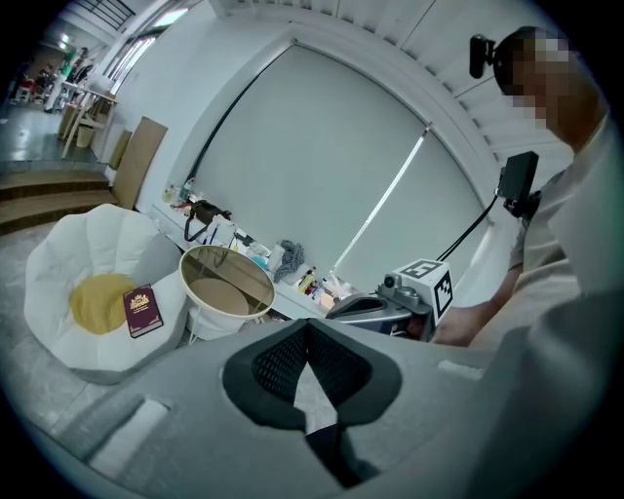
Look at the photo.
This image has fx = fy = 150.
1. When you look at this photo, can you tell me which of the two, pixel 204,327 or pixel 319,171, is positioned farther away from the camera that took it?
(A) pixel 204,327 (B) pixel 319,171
B
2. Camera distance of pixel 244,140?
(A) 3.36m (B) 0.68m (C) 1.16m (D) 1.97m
C
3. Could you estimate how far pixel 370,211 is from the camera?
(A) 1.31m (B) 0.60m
A
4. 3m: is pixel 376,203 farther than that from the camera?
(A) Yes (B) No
B
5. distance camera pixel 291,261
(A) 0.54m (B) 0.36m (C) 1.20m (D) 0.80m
C
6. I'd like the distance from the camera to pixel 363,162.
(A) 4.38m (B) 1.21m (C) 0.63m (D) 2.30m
B
